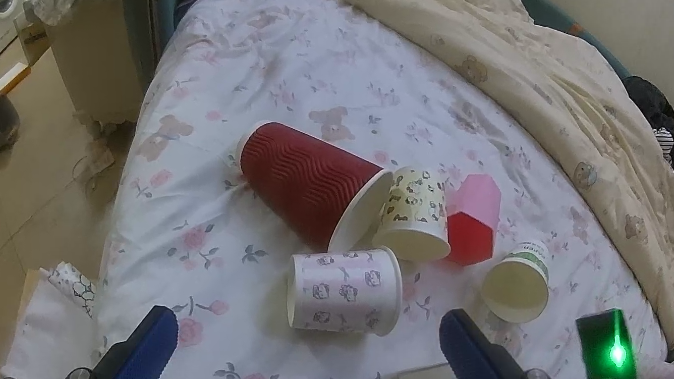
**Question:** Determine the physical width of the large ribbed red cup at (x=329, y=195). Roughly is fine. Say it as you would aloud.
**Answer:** Eight centimetres.

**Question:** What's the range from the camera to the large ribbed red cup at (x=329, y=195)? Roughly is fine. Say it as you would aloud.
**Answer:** Twenty-three centimetres.

